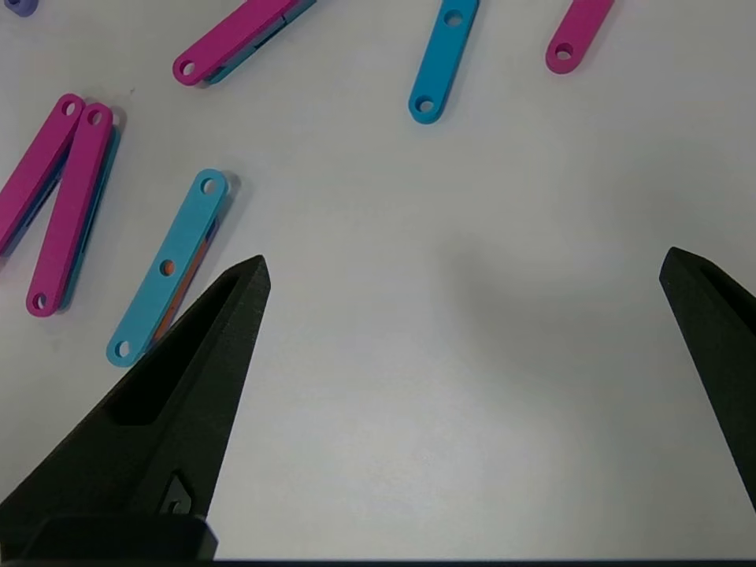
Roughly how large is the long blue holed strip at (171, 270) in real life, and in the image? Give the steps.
Actual size ≈ 11.7 cm
Endpoints: (122, 366), (222, 174)
Size in pixels = √((222 - 122)² + (366 - 174)²) = 216 px
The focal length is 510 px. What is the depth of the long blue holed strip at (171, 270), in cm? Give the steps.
Depth = focal length × actual size / size in pixels = 510 × 11.7 / 216 = 27.6 cm
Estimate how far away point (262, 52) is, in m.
0.300
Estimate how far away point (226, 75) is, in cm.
30.1
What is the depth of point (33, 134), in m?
0.321
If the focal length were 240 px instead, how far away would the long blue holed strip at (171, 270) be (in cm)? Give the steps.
Depth = focal length × actual size / size in pixels = 240 × 11.7 / 216 = 13.0 cm
